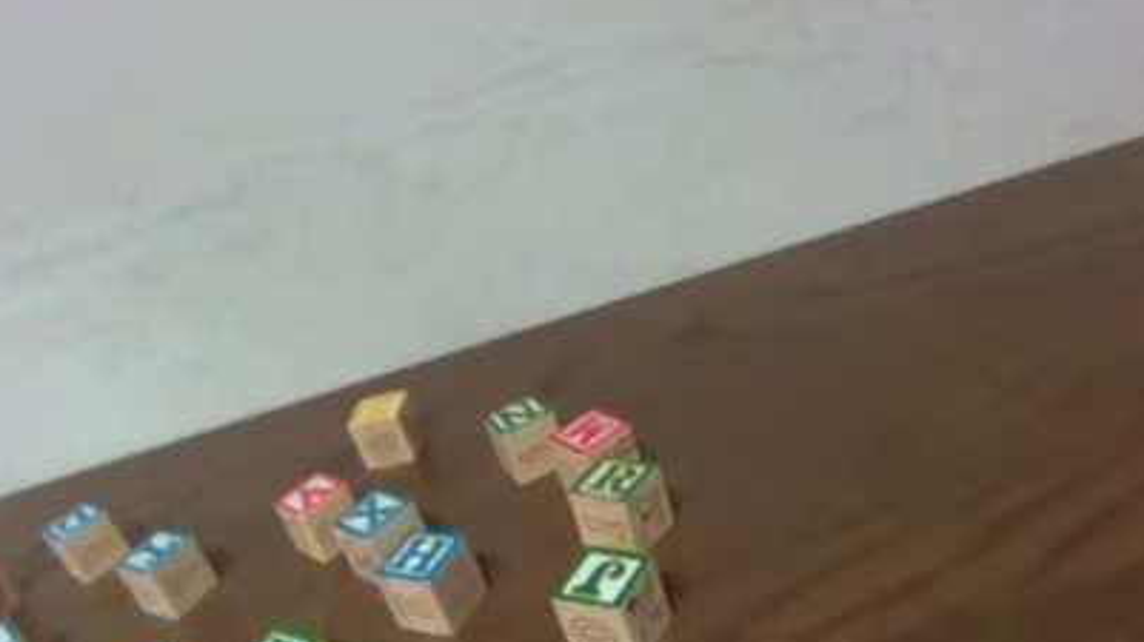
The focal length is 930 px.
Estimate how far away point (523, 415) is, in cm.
45.9
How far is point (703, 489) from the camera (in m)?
0.41
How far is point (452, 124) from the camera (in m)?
0.56
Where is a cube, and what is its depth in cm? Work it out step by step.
Pixel: (609, 597)
Edges: (554, 607), (666, 607)
Apparent size = 666 - 554 = 112 px
Real size ≈ 4.1 cm
Depth = focal length * real size / apparent size = 930 * 4.1 / 112 = 34.0 cm
